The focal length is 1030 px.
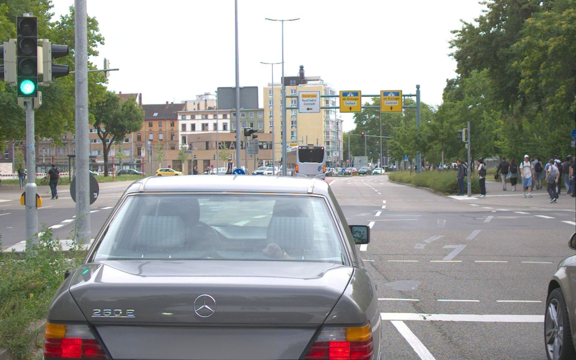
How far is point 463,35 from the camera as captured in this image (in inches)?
2822

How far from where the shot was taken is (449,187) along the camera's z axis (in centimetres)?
5224

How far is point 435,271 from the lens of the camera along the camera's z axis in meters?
14.9

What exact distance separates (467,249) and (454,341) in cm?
964

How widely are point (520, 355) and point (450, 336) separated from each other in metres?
0.98

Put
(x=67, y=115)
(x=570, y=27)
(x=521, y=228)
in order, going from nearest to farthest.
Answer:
(x=521, y=228)
(x=570, y=27)
(x=67, y=115)

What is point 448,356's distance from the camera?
817 cm

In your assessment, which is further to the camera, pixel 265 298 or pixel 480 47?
pixel 480 47

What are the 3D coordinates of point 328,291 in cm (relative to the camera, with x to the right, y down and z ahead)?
(19, 51, 453)

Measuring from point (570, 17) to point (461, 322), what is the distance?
43573mm

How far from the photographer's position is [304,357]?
446 cm

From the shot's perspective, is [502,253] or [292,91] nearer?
[502,253]

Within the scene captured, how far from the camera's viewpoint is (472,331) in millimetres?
9610

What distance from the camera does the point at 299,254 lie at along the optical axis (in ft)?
17.8

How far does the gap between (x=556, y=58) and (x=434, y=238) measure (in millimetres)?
35776

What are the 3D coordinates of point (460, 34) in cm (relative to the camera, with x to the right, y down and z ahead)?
(1200, -970, 7082)

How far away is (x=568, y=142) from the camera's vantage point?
192ft

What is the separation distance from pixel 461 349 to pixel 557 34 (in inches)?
1794

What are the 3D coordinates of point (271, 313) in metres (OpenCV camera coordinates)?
(-0.06, 0.59, 4.41)

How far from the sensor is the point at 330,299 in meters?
4.48

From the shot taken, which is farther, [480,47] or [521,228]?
[480,47]

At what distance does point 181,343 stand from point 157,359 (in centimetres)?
12

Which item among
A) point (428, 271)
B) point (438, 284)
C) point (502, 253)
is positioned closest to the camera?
point (438, 284)
